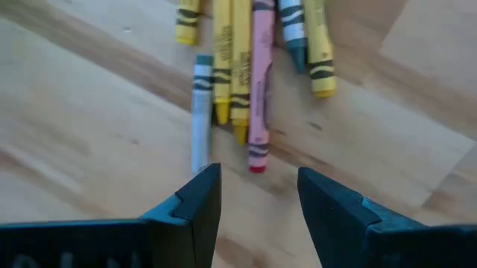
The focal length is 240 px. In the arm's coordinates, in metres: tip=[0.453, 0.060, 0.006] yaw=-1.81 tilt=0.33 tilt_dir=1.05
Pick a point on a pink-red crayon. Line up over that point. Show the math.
Pink-red crayon: pixel (261, 135)
Where the gripper would land: (269, 169)
Gap right in the picture ≈ -0.003 m
Gap up in the picture ≈ 0.018 m
Picture right, in the arm's axes = (cos(yaw), sin(yaw)) = (cos(-1.81), sin(-1.81)) = (-0.237, -0.972)
Picture up, in the arm's axes = (-sin(yaw), cos(yaw)) = (0.972, -0.237)
Move = gap right · picture right + gap up · picture up = -0.003 · (-0.237, -0.972) + 0.018 · (0.972, -0.237) = (0.018, -0.001) m
Target = tip + move = (0.453, 0.060) + (0.018, -0.001) = (0.471, 0.059) m
Length of the move = √(0.018² + (-0.001)²) = 0.018 m
Lined up before moving (within 0.02 m)? 0.018 < 0.02, so yes
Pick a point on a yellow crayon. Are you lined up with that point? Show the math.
Yellow crayon: pixel (320, 48)
Where the gripper would land: (269, 169)
Gap right in the picture ≈ 0.020 m
Gap up in the picture ≈ 0.054 m
Picture right, in the arm's axes = (cos(yaw), sin(yaw)) = (cos(-1.81), sin(-1.81)) = (-0.237, -0.972)
Picture up, in the arm's axes = (-sin(yaw), cos(yaw)) = (0.972, -0.237)
Move = gap right · picture right + gap up · picture up = 0.020 · (-0.237, -0.972) + 0.054 · (0.972, -0.237) = (0.048, -0.032) m
Target = tip + move = (0.453, 0.060) + (0.048, -0.032) = (0.501, 0.028) m
Length of the move = √(0.048² + (-0.032)²) = 0.058 m
Lined up (within 0.02 m)? 0.058 ≥ 0.02, so no
